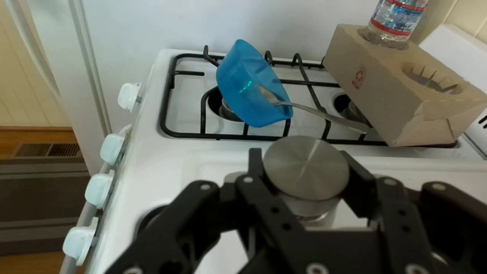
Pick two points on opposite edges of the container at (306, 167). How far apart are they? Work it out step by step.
Actual span ≈ 4.7 cm
Opposite edges: (277, 141), (336, 204)
Span in pixels = √((336 - 277)² + (204 - 141)²) = 86 px
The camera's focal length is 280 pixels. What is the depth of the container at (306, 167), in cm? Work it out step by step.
Depth = focal length × actual span / span in pixels = 280 × 4.7 / 86 = 15.3 cm
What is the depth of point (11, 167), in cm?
149.3
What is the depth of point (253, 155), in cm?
15.3
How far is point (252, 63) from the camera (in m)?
0.402
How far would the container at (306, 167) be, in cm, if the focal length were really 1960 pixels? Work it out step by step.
Depth = focal length × actual span / span in pixels = 1960 × 4.7 / 86 = 107.1 cm
